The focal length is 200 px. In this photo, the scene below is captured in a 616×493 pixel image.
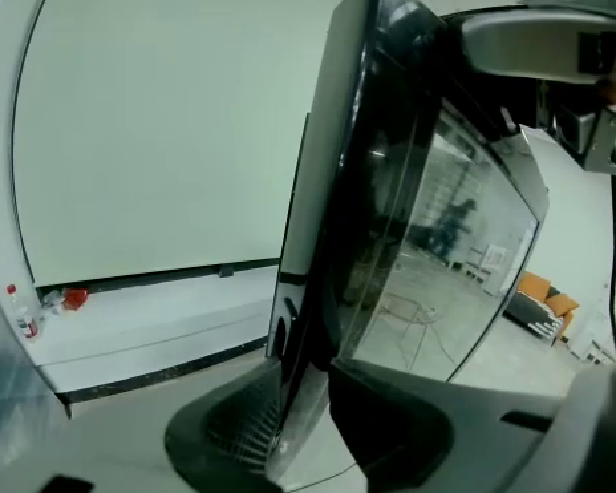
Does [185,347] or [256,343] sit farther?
[256,343]

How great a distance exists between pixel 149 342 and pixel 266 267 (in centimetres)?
74.0

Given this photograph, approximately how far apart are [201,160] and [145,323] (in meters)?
0.70

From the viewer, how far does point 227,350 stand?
0.94 meters

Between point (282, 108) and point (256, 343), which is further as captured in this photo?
point (256, 343)

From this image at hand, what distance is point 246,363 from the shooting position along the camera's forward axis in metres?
0.99

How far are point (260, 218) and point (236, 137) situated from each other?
0.40 metres

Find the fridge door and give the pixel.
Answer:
(413,247)

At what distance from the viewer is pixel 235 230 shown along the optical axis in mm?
928

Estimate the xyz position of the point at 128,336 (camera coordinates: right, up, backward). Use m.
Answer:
(-0.701, -0.342, -0.575)

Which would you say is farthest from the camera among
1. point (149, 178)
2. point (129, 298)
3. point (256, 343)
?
point (256, 343)

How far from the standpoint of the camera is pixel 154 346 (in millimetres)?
657

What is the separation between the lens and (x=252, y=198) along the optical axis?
0.93 m

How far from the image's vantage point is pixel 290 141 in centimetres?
92.5

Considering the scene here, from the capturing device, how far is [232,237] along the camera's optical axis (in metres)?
0.93

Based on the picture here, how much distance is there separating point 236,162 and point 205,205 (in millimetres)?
228

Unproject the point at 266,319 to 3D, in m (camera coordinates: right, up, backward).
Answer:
(-0.226, -0.396, -1.031)

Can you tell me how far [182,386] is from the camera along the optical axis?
75.5 centimetres
